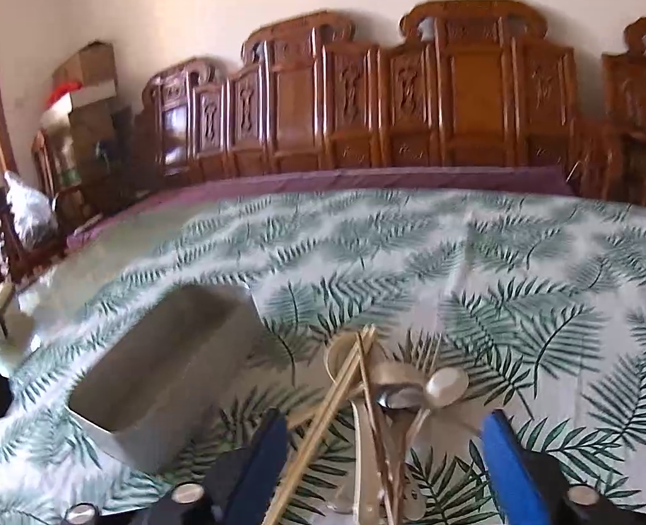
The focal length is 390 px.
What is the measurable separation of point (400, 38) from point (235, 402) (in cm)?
140.6

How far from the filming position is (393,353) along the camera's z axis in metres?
0.344

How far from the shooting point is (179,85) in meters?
1.730

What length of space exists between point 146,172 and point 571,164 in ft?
6.607

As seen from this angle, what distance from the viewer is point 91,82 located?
1.774 metres

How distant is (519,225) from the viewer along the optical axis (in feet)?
1.772

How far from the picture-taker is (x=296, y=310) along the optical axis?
44.0cm

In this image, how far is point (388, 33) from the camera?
128.8 centimetres

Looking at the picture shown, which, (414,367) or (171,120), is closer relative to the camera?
(414,367)

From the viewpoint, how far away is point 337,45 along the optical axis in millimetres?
1354

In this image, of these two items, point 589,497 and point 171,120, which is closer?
point 589,497

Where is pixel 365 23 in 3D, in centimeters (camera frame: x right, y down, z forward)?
(12.3, -94.1, 130.5)

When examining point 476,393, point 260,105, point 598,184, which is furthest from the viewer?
point 260,105

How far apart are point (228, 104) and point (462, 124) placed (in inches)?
40.24

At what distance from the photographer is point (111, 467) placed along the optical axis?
10.92 inches

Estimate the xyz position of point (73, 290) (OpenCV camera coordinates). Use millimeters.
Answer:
(-517, 35, 680)

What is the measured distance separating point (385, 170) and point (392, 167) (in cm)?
7.2

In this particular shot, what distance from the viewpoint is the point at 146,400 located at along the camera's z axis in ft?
1.144

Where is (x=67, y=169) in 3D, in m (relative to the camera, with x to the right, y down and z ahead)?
(-1.412, -0.556, 1.754)

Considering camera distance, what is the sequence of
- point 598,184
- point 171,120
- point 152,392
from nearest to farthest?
point 152,392
point 598,184
point 171,120

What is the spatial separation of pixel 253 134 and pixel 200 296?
1329 mm

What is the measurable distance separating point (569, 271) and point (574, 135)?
91.6 cm

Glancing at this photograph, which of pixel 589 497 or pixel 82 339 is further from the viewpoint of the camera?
pixel 82 339
